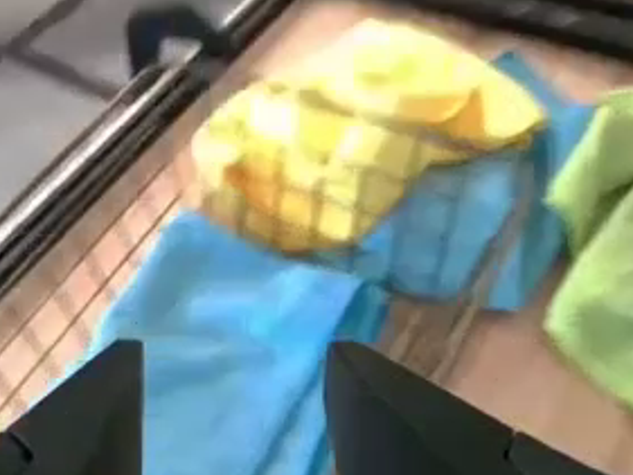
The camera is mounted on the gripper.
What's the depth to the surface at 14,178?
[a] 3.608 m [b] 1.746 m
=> [b]
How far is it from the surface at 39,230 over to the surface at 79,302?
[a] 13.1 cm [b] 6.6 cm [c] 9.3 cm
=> [b]
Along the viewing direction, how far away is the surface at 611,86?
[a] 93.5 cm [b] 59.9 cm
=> [b]
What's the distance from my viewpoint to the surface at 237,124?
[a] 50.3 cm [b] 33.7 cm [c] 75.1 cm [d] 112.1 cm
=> [a]
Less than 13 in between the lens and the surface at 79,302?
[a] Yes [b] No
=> [b]
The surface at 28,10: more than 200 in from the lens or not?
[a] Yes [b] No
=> [b]
